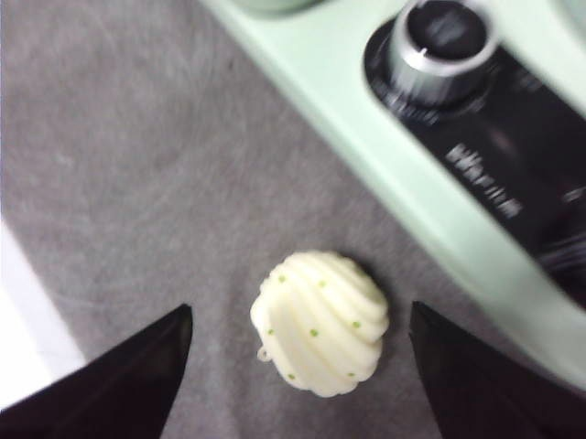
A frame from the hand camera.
which way sideways does the knob at (442, 46) need to go in the picture to line up with the gripper? left
Direction check: does moving the knob at (442, 46) to the twisted bun at (320, 322) mean going left or right in the image? left
In screen terms, is the twisted bun at (320, 322) up or down from the knob at (442, 46)? down
